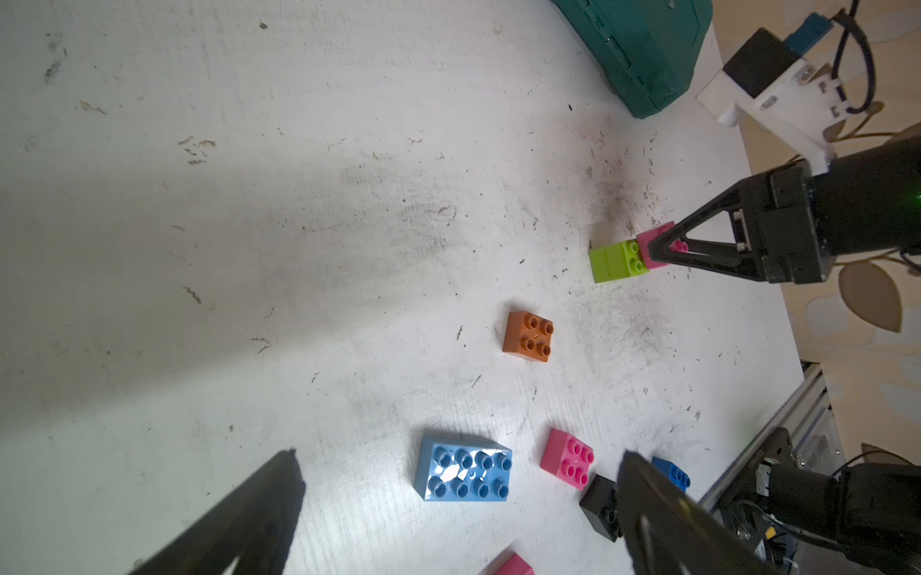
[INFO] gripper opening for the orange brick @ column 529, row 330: 3.6 cm
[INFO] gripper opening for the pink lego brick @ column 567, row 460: 3.7 cm
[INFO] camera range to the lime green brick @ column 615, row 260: 30.5 cm
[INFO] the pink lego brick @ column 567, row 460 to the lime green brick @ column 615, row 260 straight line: 17.3 cm
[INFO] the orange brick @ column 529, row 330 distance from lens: 25.0 cm
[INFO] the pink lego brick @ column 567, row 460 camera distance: 25.3 cm
